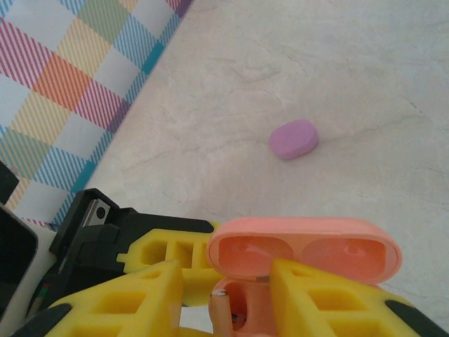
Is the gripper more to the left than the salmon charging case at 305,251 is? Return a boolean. true
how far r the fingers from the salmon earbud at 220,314 Approximately 13 millimeters.
